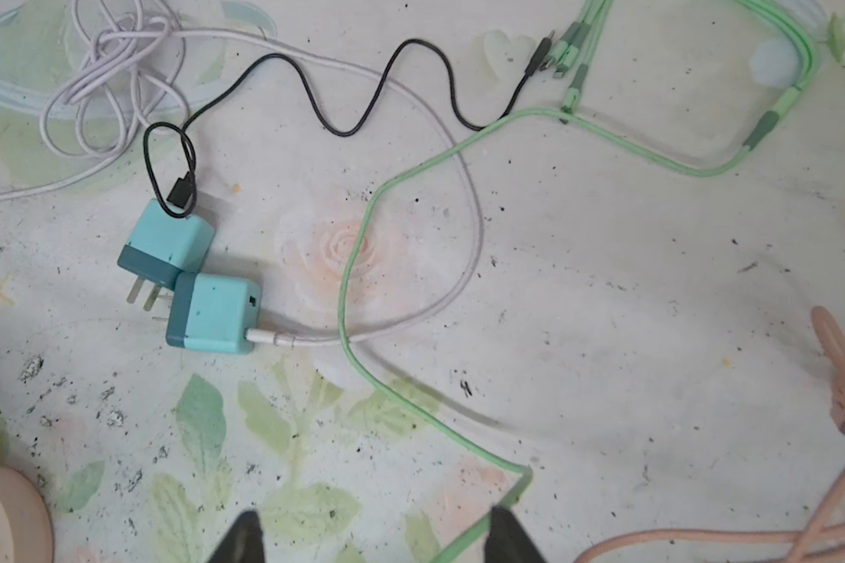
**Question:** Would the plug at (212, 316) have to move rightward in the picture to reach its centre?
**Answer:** yes

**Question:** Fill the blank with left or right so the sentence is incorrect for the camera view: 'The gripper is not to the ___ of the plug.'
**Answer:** right

